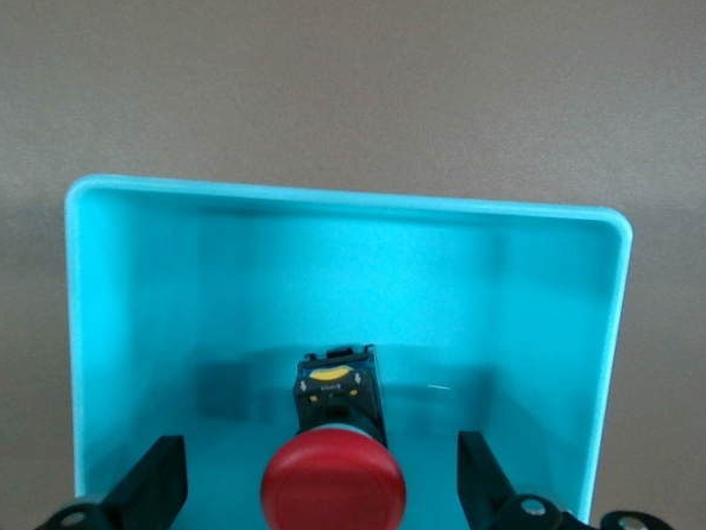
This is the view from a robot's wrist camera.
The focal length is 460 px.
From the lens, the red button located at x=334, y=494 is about 12cm away.
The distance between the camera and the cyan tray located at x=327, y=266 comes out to 19cm.
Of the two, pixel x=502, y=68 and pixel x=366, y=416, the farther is pixel x=502, y=68.
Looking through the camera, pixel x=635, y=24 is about 17cm away.
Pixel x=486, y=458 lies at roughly 13cm from the camera.
